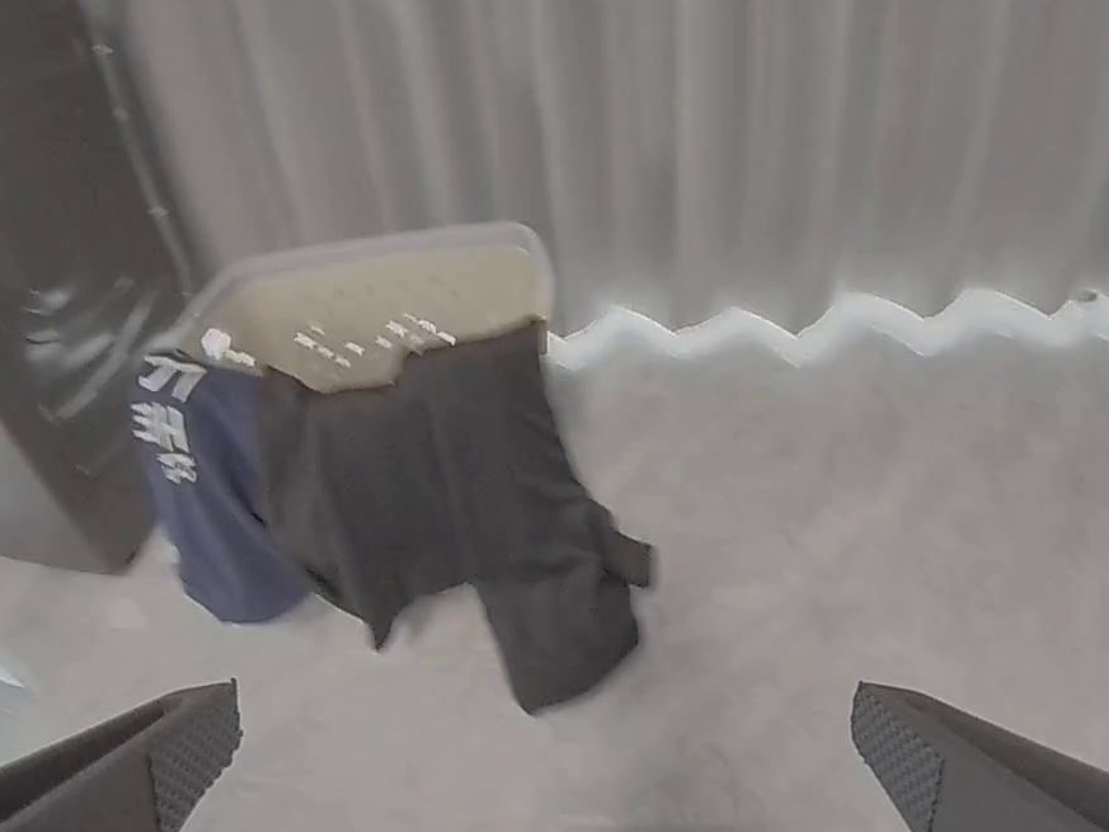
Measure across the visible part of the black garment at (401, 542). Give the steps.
Actual span ≈ 30.3 cm
Edge pixels: (292, 563), (599, 505)
Apparent span = √((599 - 292)² + (563 - 505)²) = 312 px
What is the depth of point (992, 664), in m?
0.573
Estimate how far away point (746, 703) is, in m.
0.601
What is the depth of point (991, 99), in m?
0.786
